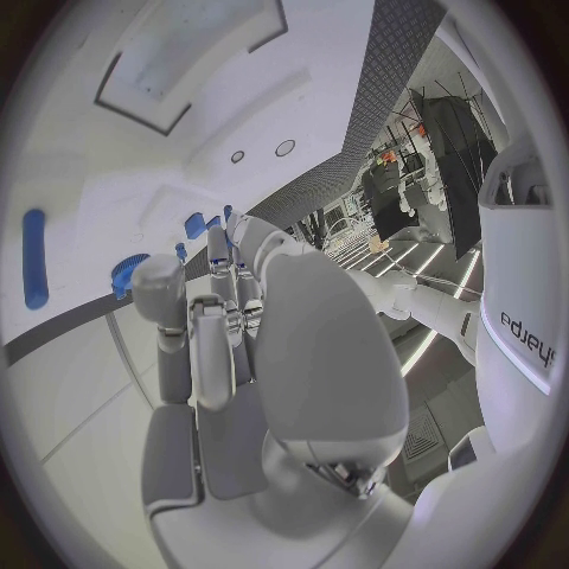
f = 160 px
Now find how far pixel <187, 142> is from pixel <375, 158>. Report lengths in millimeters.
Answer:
That's roughly 1980 mm.
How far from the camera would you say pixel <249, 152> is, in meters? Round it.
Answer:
0.12 m.
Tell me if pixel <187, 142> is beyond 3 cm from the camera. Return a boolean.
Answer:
true
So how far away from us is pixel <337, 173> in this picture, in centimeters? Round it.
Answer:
I'd estimate 31 cm.
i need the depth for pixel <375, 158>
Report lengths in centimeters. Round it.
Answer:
I'd estimate 135 cm.
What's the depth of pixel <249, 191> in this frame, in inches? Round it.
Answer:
Looks like 8 in.
